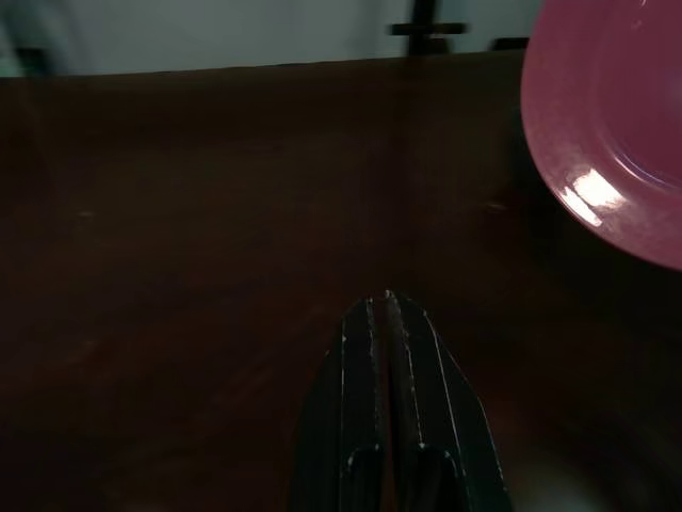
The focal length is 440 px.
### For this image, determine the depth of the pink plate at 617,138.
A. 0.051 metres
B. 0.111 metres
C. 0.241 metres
C. 0.241 metres

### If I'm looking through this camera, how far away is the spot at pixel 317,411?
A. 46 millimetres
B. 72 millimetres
B. 72 millimetres

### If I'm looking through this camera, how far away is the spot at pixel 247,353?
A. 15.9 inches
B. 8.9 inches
B. 8.9 inches

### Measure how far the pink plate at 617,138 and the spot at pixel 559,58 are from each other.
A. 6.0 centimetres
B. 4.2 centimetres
A. 6.0 centimetres

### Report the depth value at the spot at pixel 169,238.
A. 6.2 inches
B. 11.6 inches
B. 11.6 inches

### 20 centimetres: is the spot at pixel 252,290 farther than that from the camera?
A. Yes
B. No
A. Yes

